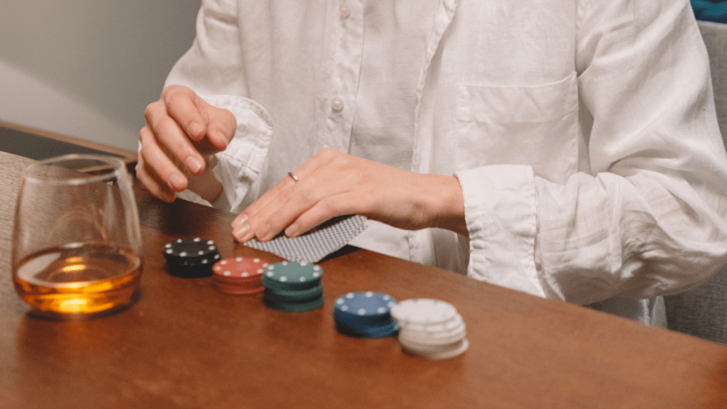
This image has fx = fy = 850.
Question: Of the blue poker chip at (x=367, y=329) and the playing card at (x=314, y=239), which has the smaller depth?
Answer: The blue poker chip

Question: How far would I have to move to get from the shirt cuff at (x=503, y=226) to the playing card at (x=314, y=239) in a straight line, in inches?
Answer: 6.9 in

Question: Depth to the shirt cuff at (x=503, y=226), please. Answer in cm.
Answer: 73.8 cm

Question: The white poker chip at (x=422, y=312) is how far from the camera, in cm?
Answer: 49.1 cm

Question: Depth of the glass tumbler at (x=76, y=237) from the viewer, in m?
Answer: 0.507 m

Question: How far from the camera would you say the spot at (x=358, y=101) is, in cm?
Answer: 103.0 cm

